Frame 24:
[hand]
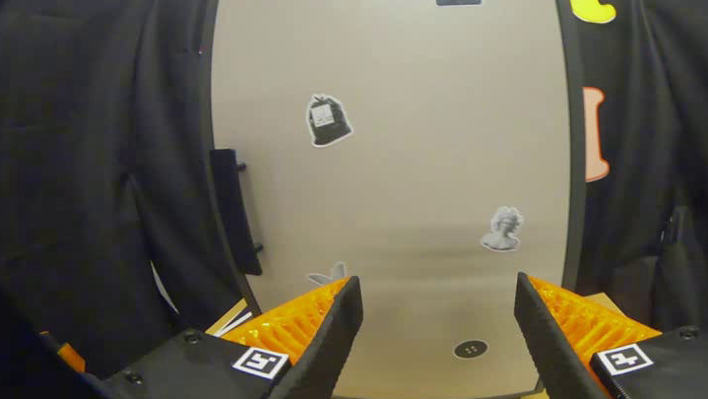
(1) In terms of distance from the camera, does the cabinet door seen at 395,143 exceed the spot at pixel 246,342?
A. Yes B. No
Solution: A
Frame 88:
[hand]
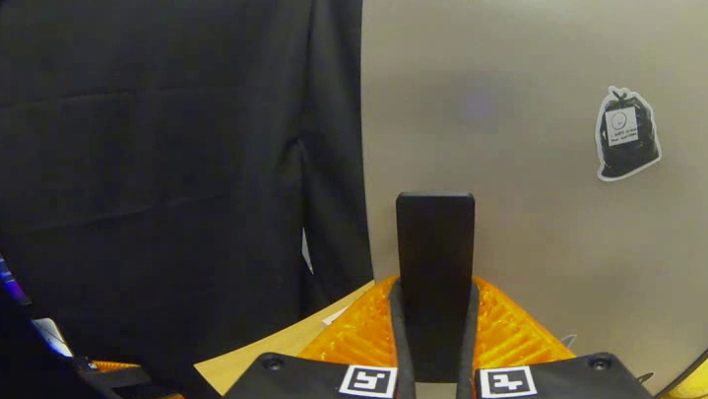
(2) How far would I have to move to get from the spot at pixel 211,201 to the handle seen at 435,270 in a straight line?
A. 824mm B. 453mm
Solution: A
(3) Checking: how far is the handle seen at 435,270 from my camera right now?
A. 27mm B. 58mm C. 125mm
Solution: C
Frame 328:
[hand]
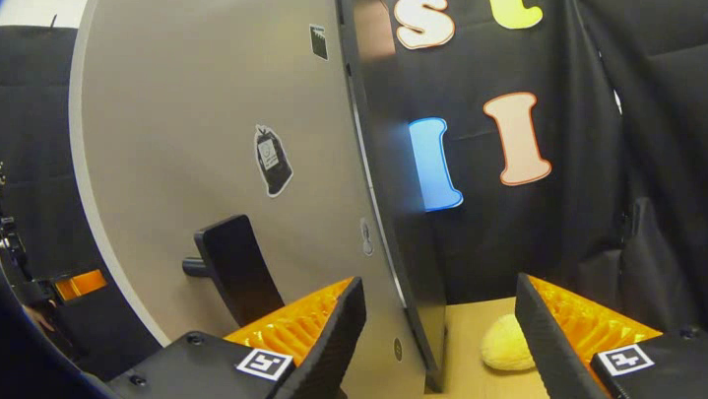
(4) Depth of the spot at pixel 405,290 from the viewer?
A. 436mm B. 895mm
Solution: A
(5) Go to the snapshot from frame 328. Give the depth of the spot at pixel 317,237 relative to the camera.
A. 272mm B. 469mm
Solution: A
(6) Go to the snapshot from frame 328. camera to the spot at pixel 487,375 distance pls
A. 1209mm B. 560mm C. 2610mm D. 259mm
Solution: B
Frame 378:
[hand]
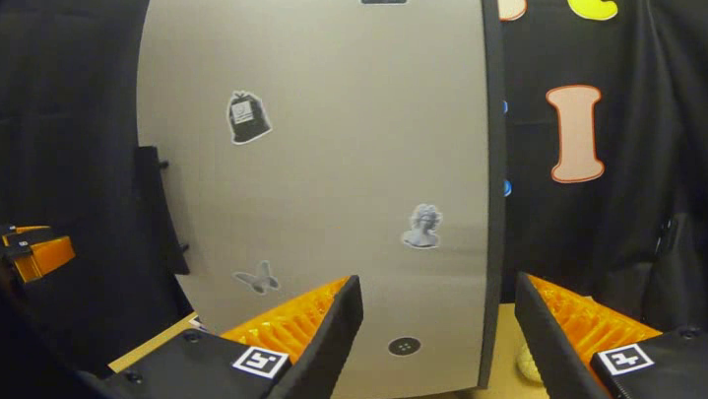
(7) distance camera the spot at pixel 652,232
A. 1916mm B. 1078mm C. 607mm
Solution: C
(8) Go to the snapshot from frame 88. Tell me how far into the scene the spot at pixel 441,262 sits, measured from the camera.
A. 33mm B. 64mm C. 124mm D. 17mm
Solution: C
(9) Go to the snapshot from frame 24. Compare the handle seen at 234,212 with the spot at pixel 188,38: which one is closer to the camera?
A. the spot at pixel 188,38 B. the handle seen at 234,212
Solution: B
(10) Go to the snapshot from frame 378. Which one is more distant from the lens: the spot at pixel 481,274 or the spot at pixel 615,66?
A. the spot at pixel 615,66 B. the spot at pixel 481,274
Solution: A
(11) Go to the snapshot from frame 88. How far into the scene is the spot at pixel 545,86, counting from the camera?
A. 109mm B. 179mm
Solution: A
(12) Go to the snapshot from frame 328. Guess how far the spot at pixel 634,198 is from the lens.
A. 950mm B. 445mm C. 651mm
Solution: C
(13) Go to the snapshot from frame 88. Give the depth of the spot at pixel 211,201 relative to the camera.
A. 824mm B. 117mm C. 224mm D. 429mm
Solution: A
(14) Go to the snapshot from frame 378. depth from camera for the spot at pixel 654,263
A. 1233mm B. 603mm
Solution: B
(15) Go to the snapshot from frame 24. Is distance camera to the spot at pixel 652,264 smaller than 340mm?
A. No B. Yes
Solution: A
